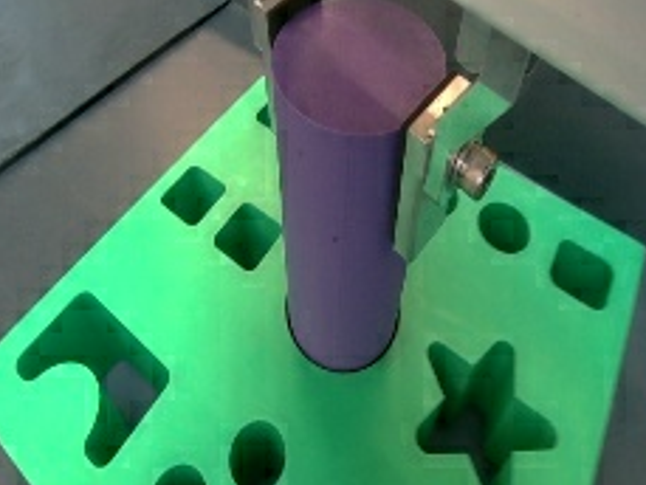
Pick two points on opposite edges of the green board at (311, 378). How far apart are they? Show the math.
Actual size ≈ 24.3 cm
Edges: (30, 313), (599, 446)
Size in the image = √((599 - 30)² + (446 - 313)²) = 584 px
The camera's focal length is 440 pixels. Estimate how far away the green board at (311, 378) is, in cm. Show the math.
Depth = focal length × actual size / size in the image = 440 × 24.3 / 584 = 18.3 cm
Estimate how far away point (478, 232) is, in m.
0.220
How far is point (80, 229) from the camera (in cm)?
28.8
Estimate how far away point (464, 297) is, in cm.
20.1
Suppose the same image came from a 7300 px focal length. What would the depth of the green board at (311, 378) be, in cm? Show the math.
Depth = focal length × actual size / size in the image = 7300 × 24.3 / 584 = 303.8 cm
